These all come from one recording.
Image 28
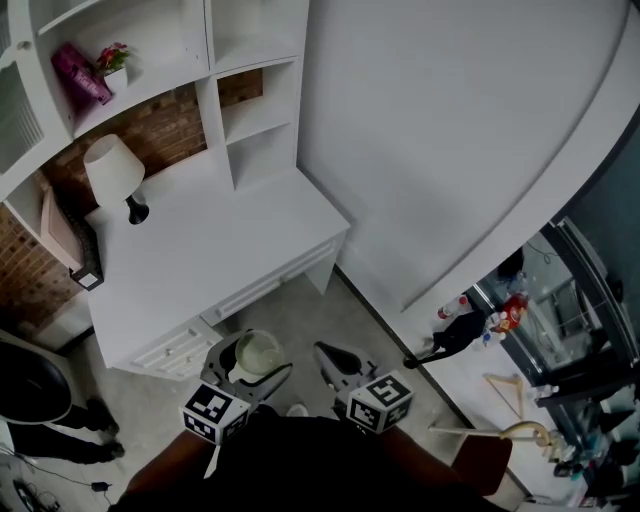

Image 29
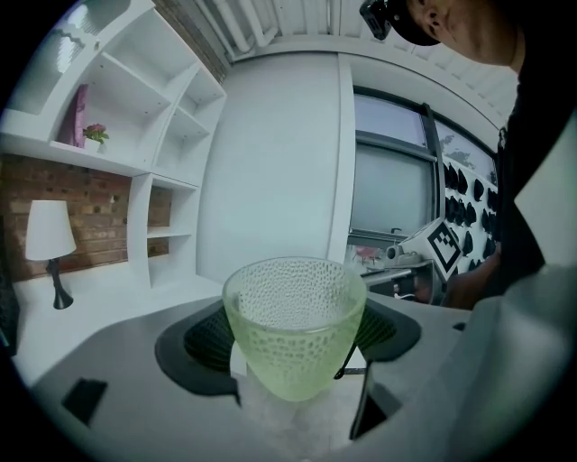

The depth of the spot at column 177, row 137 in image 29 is 592 mm.
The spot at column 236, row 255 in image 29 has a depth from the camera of 814 mm.
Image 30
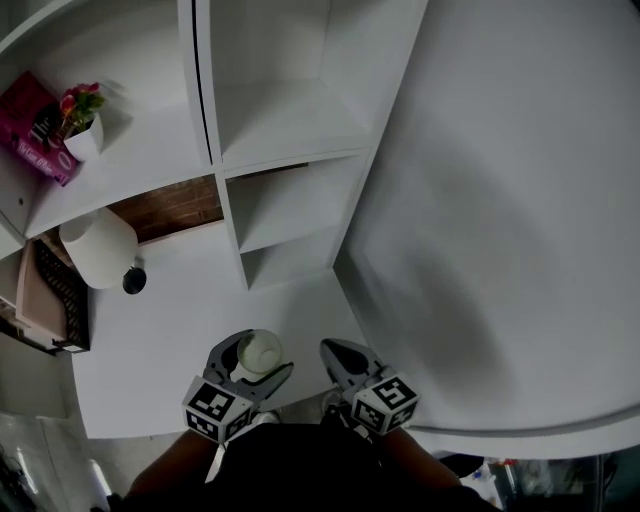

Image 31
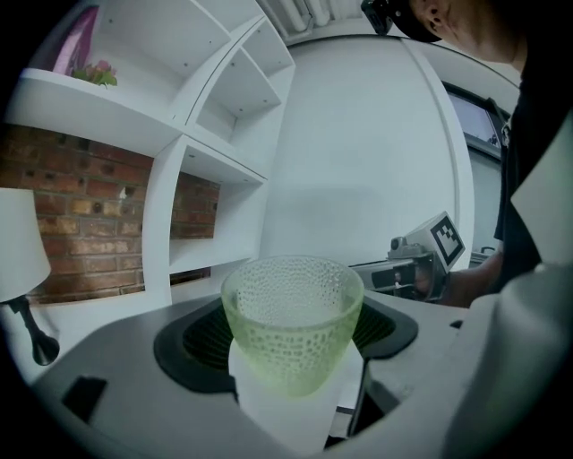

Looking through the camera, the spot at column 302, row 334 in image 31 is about 47 mm away.
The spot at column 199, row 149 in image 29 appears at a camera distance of 629 mm.
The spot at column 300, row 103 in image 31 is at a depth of 586 mm.
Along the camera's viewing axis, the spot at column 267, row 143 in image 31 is 428 mm out.
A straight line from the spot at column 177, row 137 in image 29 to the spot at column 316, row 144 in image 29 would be 861 mm long.
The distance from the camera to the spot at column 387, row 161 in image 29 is 934 mm.
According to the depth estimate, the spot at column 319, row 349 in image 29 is 46 mm from the camera.
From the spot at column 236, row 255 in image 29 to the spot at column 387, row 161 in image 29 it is 1381 mm.
